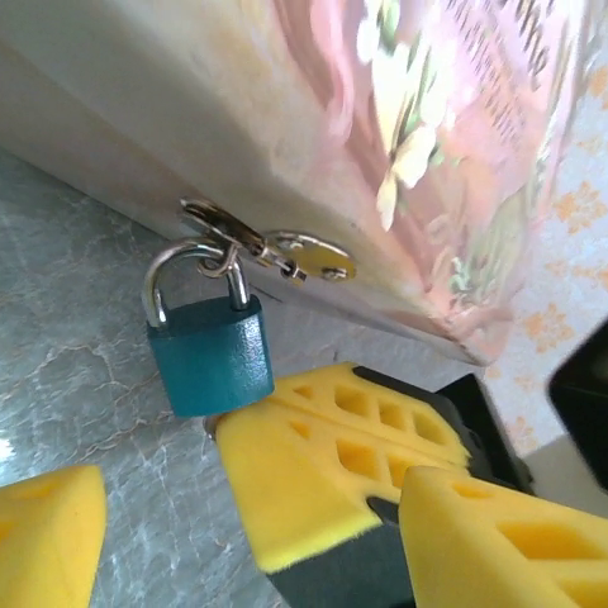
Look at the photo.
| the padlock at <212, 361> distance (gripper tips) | 2.7 centimetres |
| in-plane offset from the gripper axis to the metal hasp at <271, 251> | 0.3 centimetres right / 4.0 centimetres up |
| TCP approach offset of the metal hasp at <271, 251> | 2.0 centimetres |
